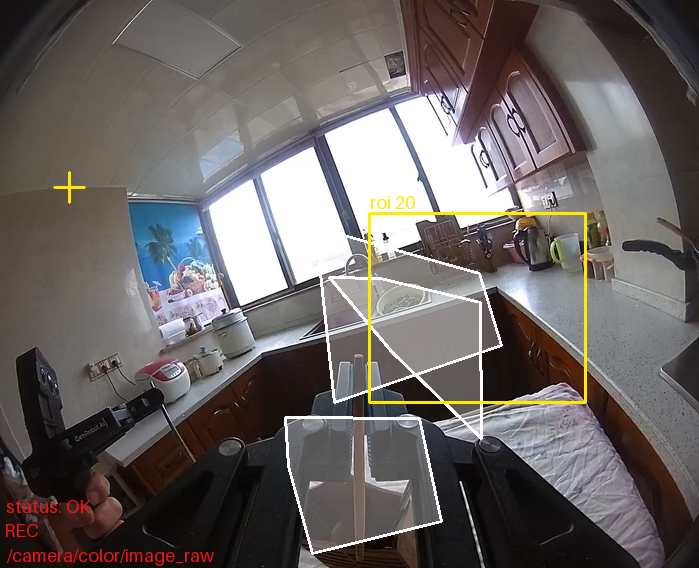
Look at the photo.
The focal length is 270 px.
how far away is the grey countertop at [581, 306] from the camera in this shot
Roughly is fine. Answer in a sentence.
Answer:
The camera sees the grey countertop at [581, 306] at a depth of 61 cm.
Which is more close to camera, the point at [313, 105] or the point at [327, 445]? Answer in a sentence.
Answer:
The point at [313, 105] and the point at [327, 445] differ in depth, and the closer of them is the point at [327, 445].
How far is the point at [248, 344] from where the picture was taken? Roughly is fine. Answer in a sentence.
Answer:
Looking through the camera, the point at [248, 344] is about 178 cm away.
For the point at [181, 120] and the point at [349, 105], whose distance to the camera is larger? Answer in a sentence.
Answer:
In this photo, of the point at [181, 120] and the point at [349, 105], the more distant one is the point at [349, 105].
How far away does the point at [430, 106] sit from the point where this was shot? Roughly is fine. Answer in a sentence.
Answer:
The point at [430, 106] sits 161 cm from the camera.
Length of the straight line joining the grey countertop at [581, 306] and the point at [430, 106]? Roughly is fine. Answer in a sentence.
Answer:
As the crow flies, the grey countertop at [581, 306] to the point at [430, 106] is 180 cm.
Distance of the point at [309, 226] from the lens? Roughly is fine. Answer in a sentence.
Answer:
Measured from the camera, the point at [309, 226] is 218 cm away.
